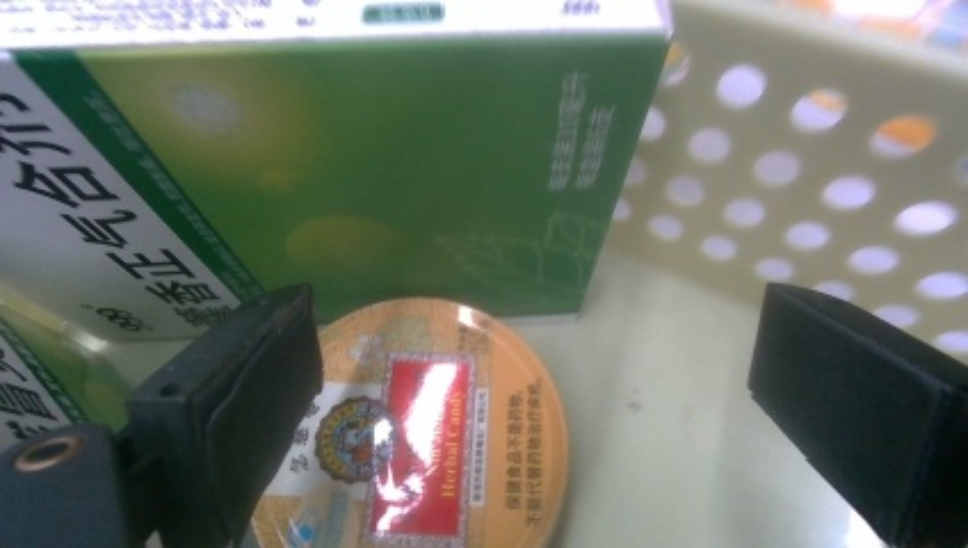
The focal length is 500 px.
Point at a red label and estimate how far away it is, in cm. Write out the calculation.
Location: (418, 496)
Edges: (394, 444), (464, 451)
Size in the image = sqrt((464 - 394)^2 + (451 - 444)^2) = 70 px
Real size ≈ 1.5 cm
Distance = focal length * real size / size in the image = 500 * 1.5 / 70 = 10.7 cm
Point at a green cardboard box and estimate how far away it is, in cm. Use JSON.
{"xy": [364, 149], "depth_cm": 8.3}
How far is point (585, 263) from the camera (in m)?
0.118
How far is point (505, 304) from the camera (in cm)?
13.4
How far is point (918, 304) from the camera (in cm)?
11.9
